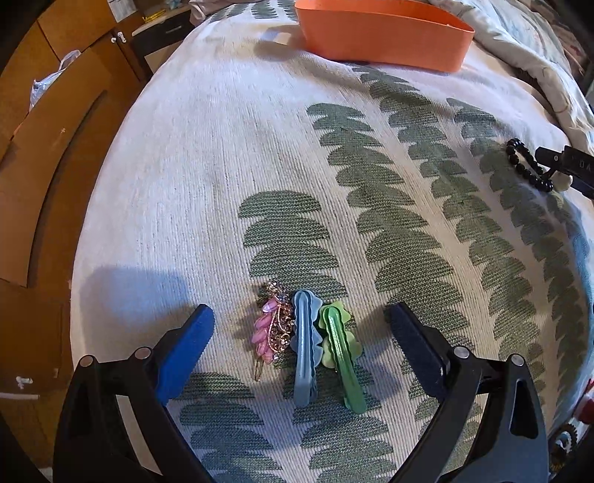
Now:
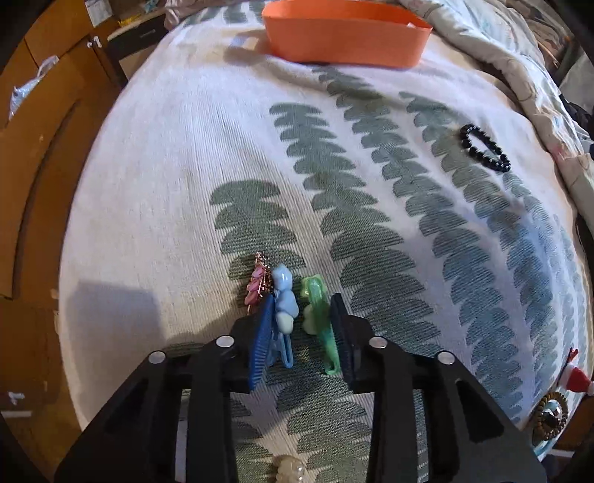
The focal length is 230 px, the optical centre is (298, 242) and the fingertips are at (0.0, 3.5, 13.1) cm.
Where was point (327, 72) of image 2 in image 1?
[368, 72]
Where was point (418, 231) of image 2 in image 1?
[468, 260]
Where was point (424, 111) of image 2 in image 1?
[472, 121]
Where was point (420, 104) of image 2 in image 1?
[469, 113]
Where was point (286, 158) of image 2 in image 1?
[328, 167]
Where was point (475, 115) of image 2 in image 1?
[520, 129]
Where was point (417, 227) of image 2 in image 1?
[467, 255]
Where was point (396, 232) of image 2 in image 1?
[446, 260]
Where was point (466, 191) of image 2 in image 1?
[514, 214]
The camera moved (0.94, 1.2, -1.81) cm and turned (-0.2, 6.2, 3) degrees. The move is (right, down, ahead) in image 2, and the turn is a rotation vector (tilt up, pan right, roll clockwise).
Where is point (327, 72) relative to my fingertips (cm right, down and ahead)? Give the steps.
Match in image 1: (368, 72)
Lens distortion: too large to triangulate
Depth: about 17.9 cm
Right of the camera: about 2.8 cm
Down from the camera: about -16.6 cm
From the fingertips = (right, down, depth) - fingertips = (2.8, -16.6, 17.9) - (0.0, 3.5, 13.1) = (2.8, -20.1, 4.8) cm
Would the fingertips close on that exact spot? no
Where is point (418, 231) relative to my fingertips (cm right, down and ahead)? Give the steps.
Match in image 1: (468, 260)
Lens distortion: too large to triangulate
Depth: about 13.7 cm
Right of the camera: about 8.0 cm
Down from the camera: about -0.7 cm
From the fingertips = (right, down, depth) - fingertips = (8.0, -0.7, 13.7) - (0.0, 3.5, 13.1) = (8.0, -4.2, 0.6) cm
Would the fingertips close on that exact spot? no
